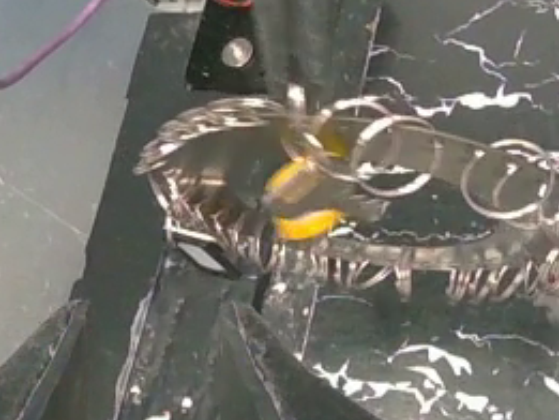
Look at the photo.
So how far away from us is the surface at column 228, row 91 in this picture? (in cm)
Answer:
approx. 52.0 centimeters
What depth does the camera see the surface at column 5, row 187 at? (in cm)
Answer:
approx. 55.9 centimeters
Please give distance of the surface at column 476, row 31 from the surface at column 228, row 91. (in cm)
Answer:
approx. 14.7 centimeters
For the surface at column 101, row 101 and the surface at column 476, row 31, whose distance to the camera is larger?
Answer:
the surface at column 101, row 101
I want to know how far the surface at column 22, row 5 is from the camera. (in cm)
Answer:
approx. 61.8 centimeters
Could you estimate how far the surface at column 150, row 307 is from the camera? (in cm)
Answer:
approx. 48.9 centimeters
Estimate depth: the surface at column 133, row 232. (in cm)
Answer:
approx. 51.0 centimeters
Distance between the surface at column 133, row 232 and the surface at column 150, row 307 please
(in cm)
Answer:
approx. 5.0 centimeters
